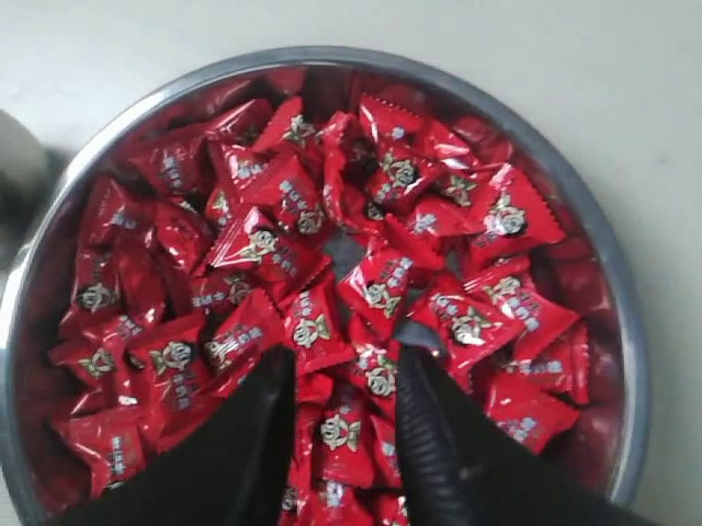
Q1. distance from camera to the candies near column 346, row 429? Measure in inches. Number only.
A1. 7.9

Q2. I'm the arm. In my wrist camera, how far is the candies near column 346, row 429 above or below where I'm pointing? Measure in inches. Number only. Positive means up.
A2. -2.5

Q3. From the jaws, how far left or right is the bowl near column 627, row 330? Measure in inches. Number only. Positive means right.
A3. +3.7

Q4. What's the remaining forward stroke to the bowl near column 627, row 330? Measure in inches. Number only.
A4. 2.2

